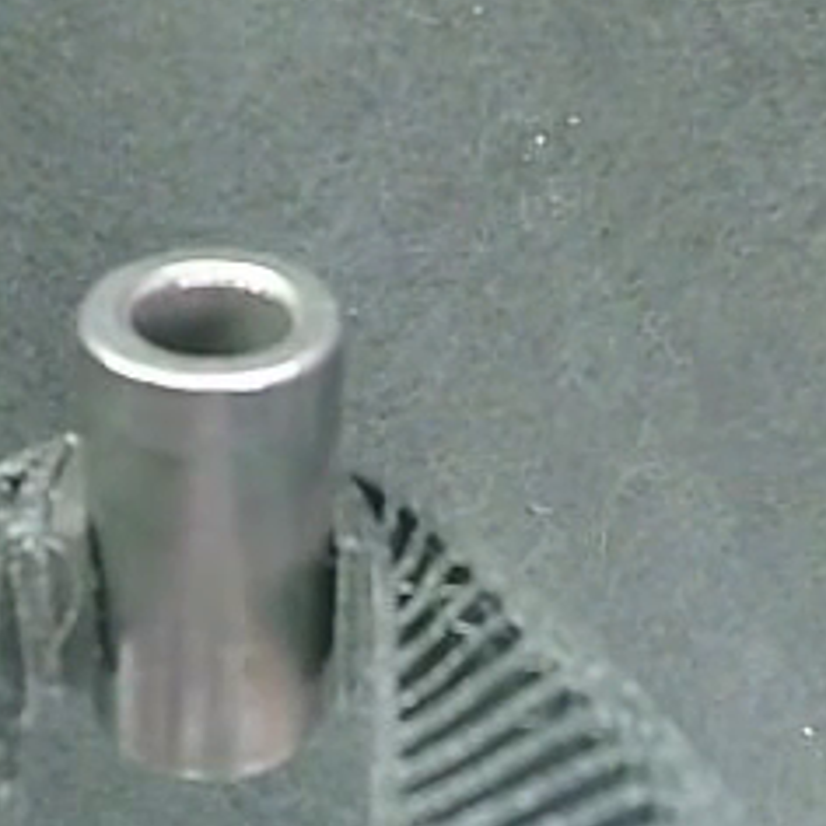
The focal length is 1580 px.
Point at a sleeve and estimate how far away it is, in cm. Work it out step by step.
Position in the image: (211, 509)
Edges: (208, 250), (208, 778)
Size in pixels = 778 − 250 = 528 px
Physical size ≈ 4.3 cm
Distance = focal length × physical size ÷ size in pixels = 1580 × 4.3 ÷ 528 = 12.9 cm
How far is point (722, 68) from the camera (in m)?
0.23
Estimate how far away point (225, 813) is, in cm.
22.8
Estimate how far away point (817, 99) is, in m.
0.23
